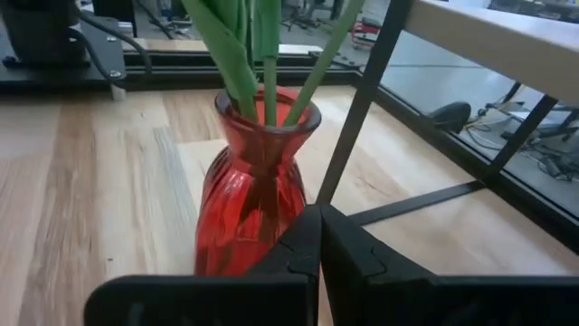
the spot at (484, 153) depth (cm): 30
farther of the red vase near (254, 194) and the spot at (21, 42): spot at (21, 42)
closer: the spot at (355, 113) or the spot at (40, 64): spot at (355, 113)
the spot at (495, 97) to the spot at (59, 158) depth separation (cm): 268
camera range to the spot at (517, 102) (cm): 286
